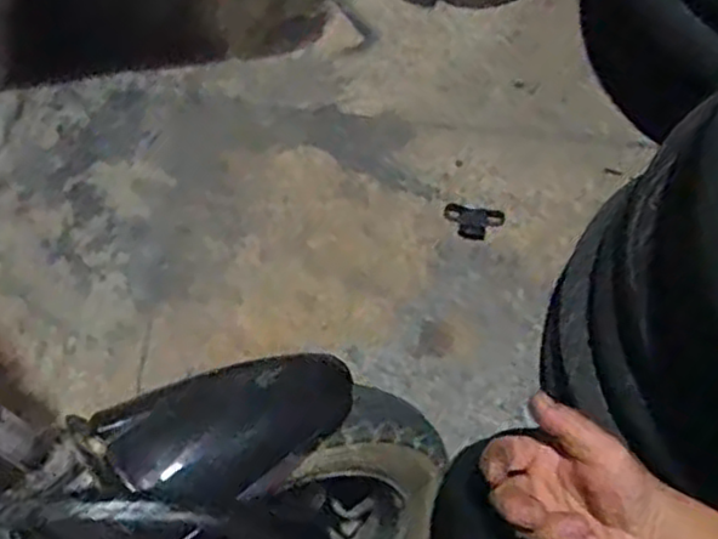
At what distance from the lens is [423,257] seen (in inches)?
35.96

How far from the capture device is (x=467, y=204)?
933 mm

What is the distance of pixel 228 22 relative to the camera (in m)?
0.964

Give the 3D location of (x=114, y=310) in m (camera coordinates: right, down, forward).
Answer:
(-0.257, 0.043, 0.910)

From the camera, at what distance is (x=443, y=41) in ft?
3.181

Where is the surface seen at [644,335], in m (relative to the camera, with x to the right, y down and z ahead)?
(0.218, 0.050, 0.648)

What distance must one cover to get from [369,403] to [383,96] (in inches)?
17.87

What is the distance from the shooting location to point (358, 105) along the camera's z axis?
0.960m

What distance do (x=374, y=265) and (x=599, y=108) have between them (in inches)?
12.14

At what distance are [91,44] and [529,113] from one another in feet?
1.610

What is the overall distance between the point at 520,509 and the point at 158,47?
27.38 inches

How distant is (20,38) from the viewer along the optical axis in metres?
0.951

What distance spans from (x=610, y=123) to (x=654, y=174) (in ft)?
0.959

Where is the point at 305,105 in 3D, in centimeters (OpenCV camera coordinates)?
(-5.9, -18.1, 95.5)

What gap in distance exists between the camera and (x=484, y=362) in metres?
0.874

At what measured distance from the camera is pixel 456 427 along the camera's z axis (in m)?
0.856

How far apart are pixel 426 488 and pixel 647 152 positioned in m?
0.478

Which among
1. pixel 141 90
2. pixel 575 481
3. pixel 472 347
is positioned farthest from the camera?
pixel 141 90

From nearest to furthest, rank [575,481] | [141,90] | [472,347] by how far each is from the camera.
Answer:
[575,481], [472,347], [141,90]

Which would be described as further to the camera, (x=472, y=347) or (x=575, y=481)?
(x=472, y=347)

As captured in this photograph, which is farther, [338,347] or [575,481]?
[338,347]

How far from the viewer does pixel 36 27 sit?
0.951 meters

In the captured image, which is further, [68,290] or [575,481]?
[68,290]
